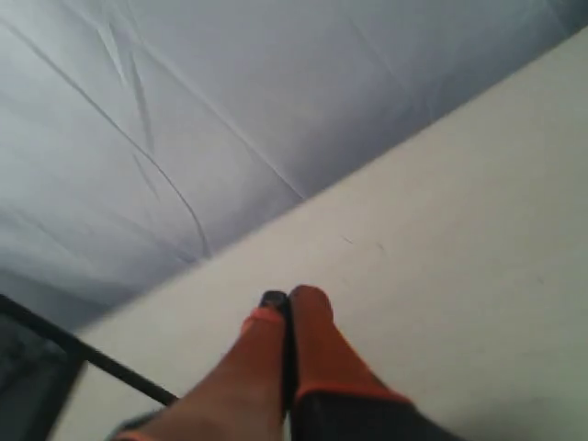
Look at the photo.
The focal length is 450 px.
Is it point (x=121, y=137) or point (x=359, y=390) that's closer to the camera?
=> point (x=359, y=390)
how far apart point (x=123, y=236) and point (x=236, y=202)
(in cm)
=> around 23.6 cm
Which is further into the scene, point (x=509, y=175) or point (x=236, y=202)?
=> point (x=236, y=202)
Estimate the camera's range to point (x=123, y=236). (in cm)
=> around 87.9 cm
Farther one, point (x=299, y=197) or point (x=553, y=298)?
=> point (x=299, y=197)
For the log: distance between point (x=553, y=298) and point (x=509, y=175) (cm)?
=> around 15.8 cm
